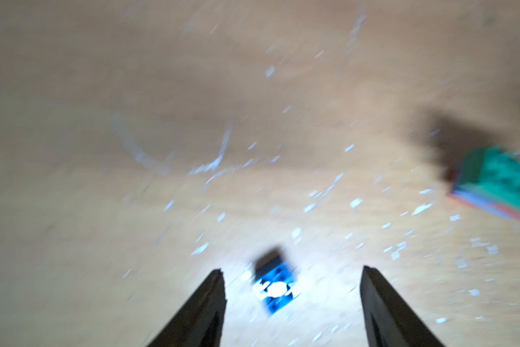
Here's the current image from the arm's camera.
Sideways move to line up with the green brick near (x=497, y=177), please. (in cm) right by 17
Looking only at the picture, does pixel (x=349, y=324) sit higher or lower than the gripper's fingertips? lower
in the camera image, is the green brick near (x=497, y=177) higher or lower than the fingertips higher
